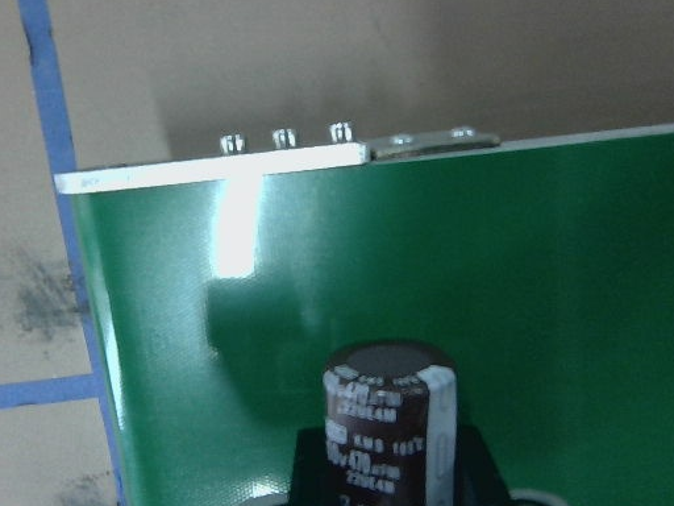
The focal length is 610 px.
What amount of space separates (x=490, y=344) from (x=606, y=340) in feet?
0.102

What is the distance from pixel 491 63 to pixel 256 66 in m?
0.084

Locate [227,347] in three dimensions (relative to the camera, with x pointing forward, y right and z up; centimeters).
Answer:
(16.5, -3.0, -2.5)

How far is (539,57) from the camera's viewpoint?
21.4 centimetres

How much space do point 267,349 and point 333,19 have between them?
120 millimetres

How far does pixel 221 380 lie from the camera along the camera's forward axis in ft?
0.547

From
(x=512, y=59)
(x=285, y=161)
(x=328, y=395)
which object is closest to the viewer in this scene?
(x=328, y=395)

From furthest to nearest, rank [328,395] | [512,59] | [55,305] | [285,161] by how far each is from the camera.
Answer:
[55,305] > [512,59] > [285,161] > [328,395]

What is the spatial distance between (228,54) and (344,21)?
4.3cm

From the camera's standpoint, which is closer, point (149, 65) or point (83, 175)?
point (83, 175)

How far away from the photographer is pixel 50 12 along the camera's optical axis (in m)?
0.214

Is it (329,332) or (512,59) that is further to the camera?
(512,59)

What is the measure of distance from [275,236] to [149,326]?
4.2 cm

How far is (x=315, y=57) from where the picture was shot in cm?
21.5

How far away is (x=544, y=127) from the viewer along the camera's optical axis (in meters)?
0.219

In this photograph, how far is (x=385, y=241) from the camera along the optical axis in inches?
6.25

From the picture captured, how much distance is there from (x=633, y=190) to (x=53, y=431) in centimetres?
22.8

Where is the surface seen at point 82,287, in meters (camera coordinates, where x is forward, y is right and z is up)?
(0.234, -0.098, -0.013)

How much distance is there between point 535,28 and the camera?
0.695 ft

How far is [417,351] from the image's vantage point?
0.134 meters

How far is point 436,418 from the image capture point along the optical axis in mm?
123

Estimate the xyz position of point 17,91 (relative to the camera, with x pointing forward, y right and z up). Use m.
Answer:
(0.220, -0.115, 0.058)
